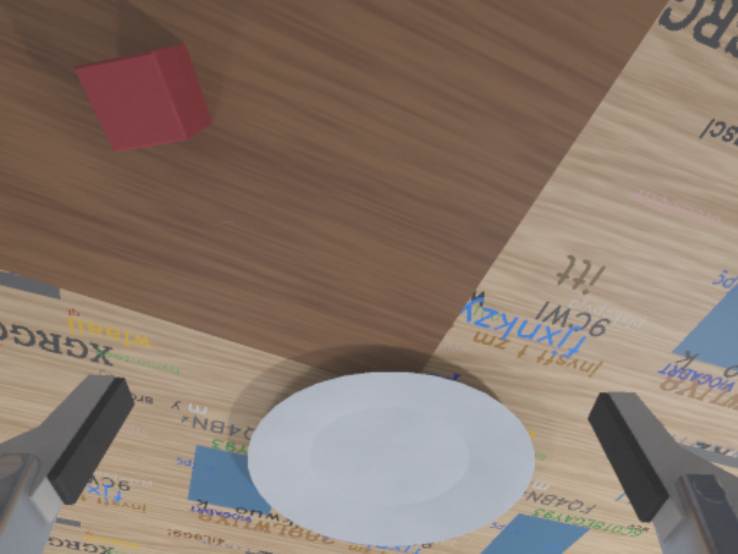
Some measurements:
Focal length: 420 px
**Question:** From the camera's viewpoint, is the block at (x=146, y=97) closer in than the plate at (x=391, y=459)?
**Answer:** Yes.

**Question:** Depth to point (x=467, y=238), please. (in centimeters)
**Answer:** About 28.3 centimeters from the camera.

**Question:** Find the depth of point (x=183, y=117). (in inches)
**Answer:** I'd estimate 8.4 inches.

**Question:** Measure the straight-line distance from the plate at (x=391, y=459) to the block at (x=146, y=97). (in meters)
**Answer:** About 0.355 meters.

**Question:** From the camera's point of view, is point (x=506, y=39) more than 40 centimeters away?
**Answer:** No.

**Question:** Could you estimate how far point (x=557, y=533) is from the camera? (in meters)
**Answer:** The camera is 0.479 meters from point (x=557, y=533).

